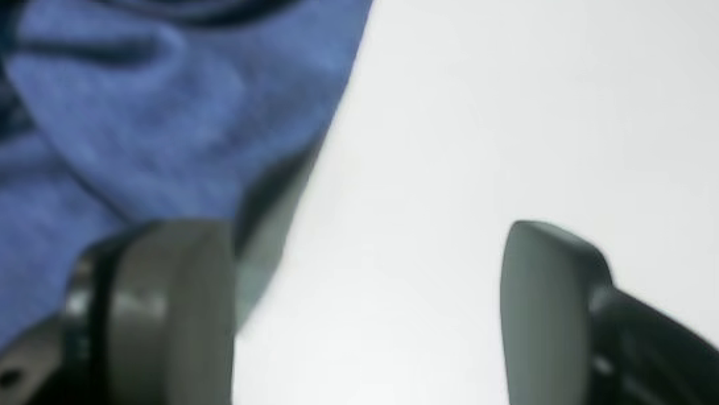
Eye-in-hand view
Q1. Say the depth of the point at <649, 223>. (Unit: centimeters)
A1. Roughly 19.2 cm

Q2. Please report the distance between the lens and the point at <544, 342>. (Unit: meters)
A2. Roughly 0.092 m

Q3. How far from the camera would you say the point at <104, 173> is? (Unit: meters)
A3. Roughly 0.221 m

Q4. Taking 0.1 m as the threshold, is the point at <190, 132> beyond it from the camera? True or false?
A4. True

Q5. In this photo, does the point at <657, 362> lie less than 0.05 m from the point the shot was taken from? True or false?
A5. False

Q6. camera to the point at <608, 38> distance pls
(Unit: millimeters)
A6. Roughly 233 mm

